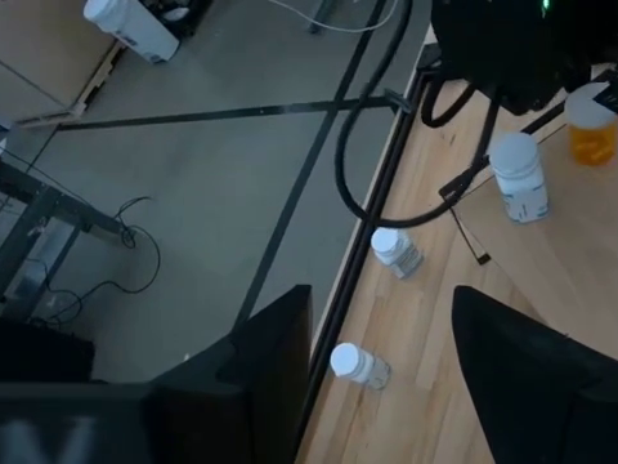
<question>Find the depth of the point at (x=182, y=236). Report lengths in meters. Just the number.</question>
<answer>2.459</answer>
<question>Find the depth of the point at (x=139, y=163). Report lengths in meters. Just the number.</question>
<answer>3.195</answer>
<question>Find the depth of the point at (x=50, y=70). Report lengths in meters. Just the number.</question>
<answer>4.138</answer>
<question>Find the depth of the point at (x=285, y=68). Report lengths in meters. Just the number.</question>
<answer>2.764</answer>
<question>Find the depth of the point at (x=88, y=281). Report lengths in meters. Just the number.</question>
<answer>2.752</answer>
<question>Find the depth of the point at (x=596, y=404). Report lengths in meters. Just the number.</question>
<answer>0.052</answer>
